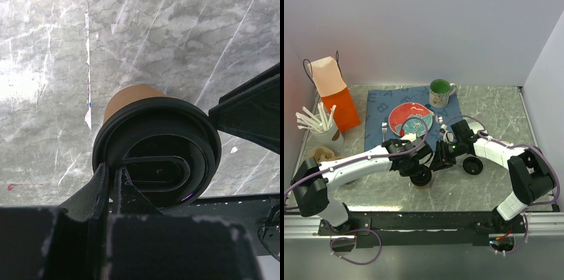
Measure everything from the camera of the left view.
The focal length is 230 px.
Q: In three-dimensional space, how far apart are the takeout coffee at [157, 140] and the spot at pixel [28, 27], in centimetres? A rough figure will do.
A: Roughly 15 centimetres
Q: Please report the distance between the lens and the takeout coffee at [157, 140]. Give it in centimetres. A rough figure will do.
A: Roughly 14 centimetres
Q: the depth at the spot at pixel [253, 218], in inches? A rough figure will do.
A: Roughly 14 inches
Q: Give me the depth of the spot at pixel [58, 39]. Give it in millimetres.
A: Roughly 195 millimetres
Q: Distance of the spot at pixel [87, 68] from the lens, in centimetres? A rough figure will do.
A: Roughly 21 centimetres
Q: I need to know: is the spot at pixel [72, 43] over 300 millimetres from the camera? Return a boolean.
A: False
